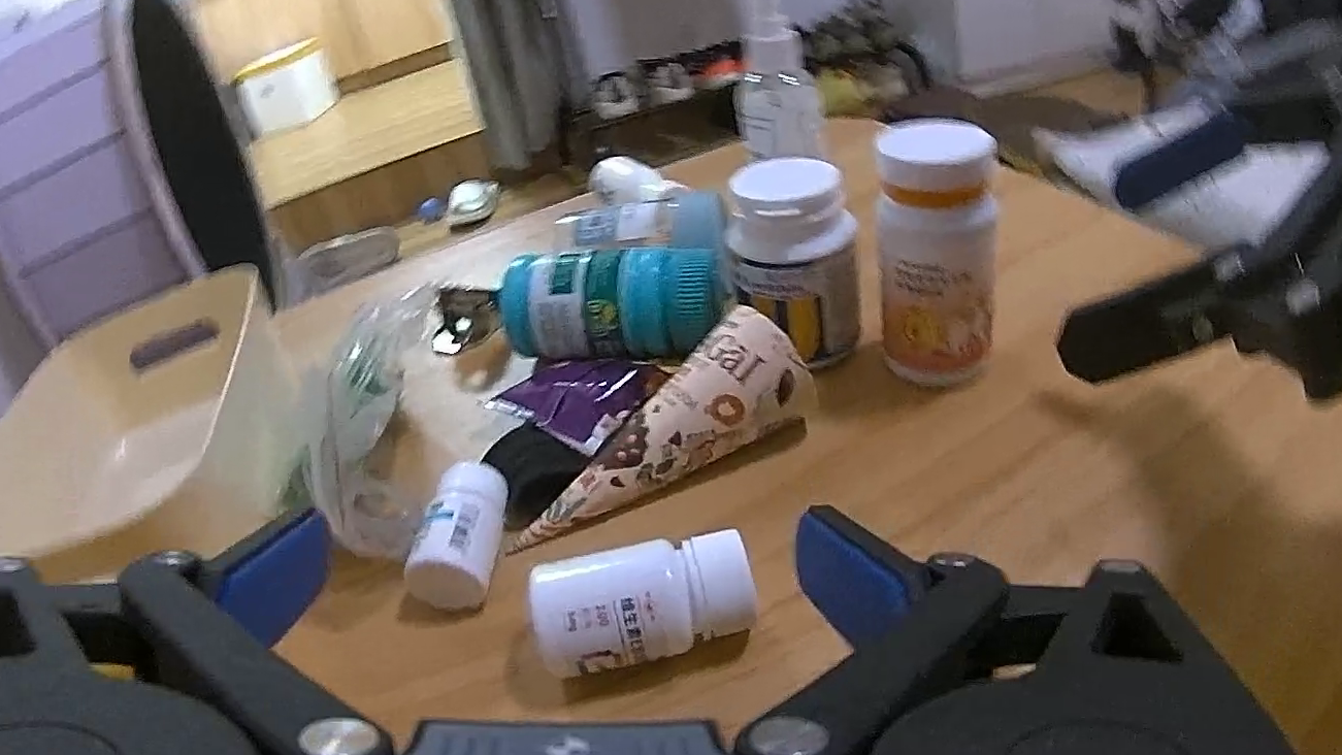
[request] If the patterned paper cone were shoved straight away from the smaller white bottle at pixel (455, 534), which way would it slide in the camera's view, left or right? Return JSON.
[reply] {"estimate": "right"}
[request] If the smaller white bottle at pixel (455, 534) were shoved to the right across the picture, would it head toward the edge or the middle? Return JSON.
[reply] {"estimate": "the middle"}
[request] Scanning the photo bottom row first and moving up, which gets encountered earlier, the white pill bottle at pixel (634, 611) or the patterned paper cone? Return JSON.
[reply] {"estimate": "the white pill bottle"}
